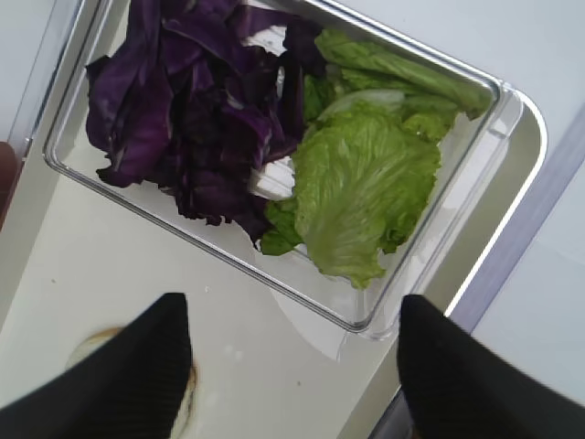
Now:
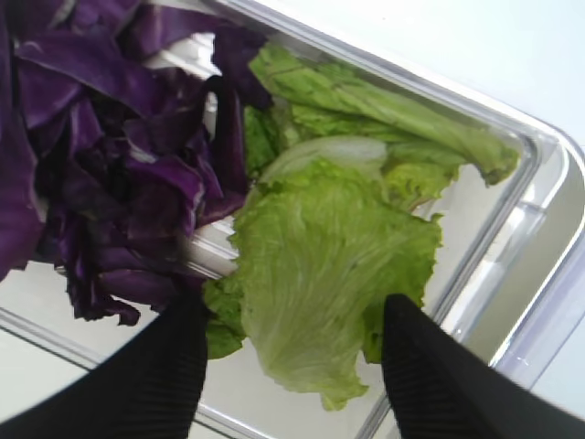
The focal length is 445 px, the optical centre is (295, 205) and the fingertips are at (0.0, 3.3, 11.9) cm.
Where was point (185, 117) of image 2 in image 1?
[266, 77]
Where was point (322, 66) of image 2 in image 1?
[362, 42]
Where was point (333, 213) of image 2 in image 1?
[367, 138]
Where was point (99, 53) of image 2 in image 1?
[216, 29]
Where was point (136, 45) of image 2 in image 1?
[233, 31]
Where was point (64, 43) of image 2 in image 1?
[194, 22]
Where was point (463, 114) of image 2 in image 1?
[454, 72]
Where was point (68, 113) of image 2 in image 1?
[191, 68]
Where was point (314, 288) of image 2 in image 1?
[351, 190]
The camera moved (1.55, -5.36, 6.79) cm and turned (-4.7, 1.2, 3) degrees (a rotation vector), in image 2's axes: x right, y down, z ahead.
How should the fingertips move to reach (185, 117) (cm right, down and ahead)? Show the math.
Same point in image 1: (266, 77)
Lens distortion: small
Without the rotation = (266, 77) rotated by (4.7, -1.2, -3) degrees = (248, 38)
Disparity in y = 38 − 117 = -79 px
Pixels from centre = 38 − 205 = -167 px
Depth = (focal length × move down − pixels from centre × move ahead) ÷ disparity = (445 × (-5.36) − (-167) × 6.79) ÷ (-79) = (-2385.2 − (-1133.93)) ÷ (-79) = -1251.27 ÷ (-79) = 15.8 cm
Right of the camera = (x − centre x) × depth ÷ focal length = (185 − 295) × 15.8 ÷ 445 = -3.9 cm
Down from the camera = (y − centre y) × depth ÷ focal length = (117 − 205) × 15.8 ÷ 445 = -3.1 cm
Offset = (right, down, depth) − fingertips = (-3.9, -3.1, 15.8) − (0.0, 3.3, 11.9) = (-3.9, -6.4, 3.9) cm
Between the fingers? no
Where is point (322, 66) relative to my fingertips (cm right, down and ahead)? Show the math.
Same point in image 1: (362, 42)
Lens distortion: small
Without the rotation = (362, 42) rotated by (4.7, -1.2, -3) degrees = (345, -3)
Disparity in y = -3 − 66 = -69 px
Pixels from centre = -3 − 205 = -208 px
Depth = (focal length × move down − pixels from centre × move ahead) ÷ disparity = (445 × (-5.36) − (-208) × 6.79) ÷ (-69) = (-2385.2 − (-1412.32)) ÷ (-69) = -972.88 ÷ (-69) = 14.1 cm
Right of the camera = (x − centre x) × depth ÷ focal length = (322 − 295) × 14.1 ÷ 445 = 0.9 cm
Down from the camera = (y − centre y) × depth ÷ focal length = (66 − 205) × 14.1 ÷ 445 = -4.4 cm
Offset = (right, down, depth) − fingertips = (0.9, -4.4, 14.1) − (0.0, 3.3, 11.9) = (0.9, -7.7, 2.2) cm
Between the fingers? no
